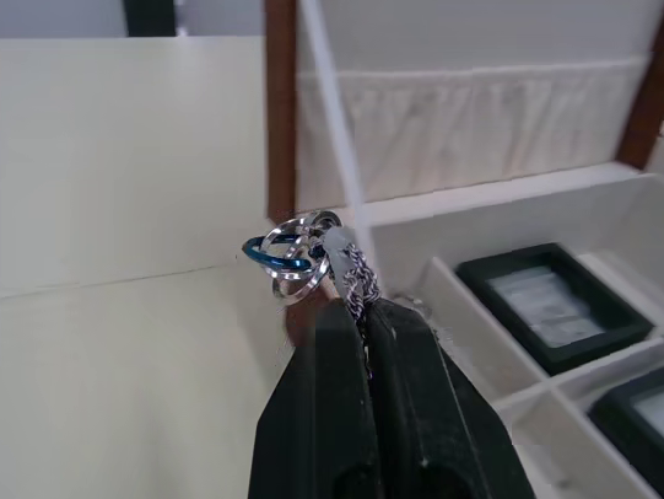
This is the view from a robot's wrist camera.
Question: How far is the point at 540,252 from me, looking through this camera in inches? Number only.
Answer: 10.3

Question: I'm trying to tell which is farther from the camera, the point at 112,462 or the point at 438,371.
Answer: point at 112,462

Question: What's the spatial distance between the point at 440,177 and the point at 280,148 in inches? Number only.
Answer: 3.4

